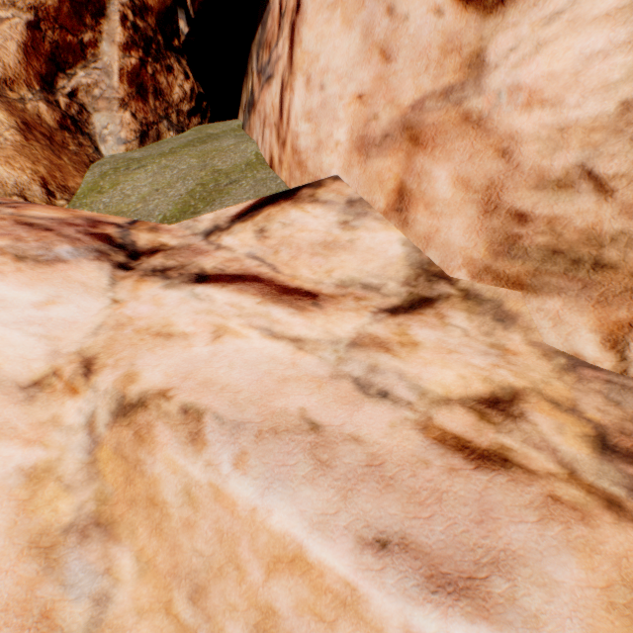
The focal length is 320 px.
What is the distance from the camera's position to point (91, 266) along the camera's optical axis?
3912 millimetres

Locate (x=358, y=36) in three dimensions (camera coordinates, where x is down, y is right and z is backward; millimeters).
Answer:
(-4011, 601, -4527)

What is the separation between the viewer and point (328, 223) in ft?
15.0

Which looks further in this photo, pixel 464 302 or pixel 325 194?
pixel 325 194

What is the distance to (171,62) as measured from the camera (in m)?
10.2

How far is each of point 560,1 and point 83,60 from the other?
10.9 meters

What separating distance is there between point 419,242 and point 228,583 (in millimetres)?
3816

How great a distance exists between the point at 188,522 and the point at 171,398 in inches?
35.6

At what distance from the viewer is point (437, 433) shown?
87.7 inches

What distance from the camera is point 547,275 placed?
2908mm

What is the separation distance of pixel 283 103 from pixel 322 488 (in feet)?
23.7

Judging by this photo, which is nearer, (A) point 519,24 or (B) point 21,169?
(A) point 519,24

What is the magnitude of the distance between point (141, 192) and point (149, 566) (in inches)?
305

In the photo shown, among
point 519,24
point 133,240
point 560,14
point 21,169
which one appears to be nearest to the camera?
point 560,14

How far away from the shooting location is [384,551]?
193 cm

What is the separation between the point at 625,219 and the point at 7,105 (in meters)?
11.2

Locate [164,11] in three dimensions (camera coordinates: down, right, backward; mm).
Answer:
(-9144, -4550, -9484)

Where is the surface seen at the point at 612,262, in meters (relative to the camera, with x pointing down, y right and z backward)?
(-0.43, 2.37, -2.53)

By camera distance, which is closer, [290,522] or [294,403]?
[290,522]

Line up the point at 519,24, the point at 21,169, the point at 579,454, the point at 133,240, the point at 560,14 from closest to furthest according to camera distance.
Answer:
1. the point at 579,454
2. the point at 560,14
3. the point at 519,24
4. the point at 133,240
5. the point at 21,169

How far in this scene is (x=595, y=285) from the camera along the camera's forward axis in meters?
2.63

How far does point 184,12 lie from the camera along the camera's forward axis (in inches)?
382

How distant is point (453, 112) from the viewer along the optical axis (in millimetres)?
3488
